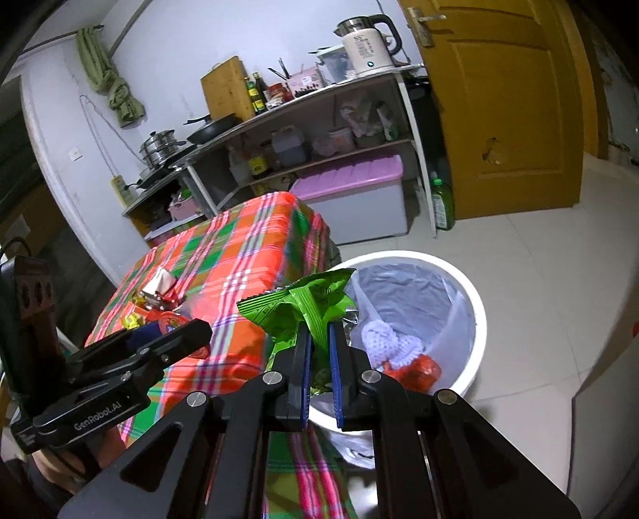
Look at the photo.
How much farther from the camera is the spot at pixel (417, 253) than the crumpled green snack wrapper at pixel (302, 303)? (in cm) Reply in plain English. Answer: About 19.5 cm.
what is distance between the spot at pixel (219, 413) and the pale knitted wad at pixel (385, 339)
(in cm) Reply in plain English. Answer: Around 34.5 cm, point to point.
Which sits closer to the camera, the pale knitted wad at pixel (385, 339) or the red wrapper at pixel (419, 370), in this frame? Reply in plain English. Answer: The red wrapper is nearer the lens.
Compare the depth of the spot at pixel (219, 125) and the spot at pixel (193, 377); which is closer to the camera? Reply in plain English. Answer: The spot at pixel (193, 377) is closest.
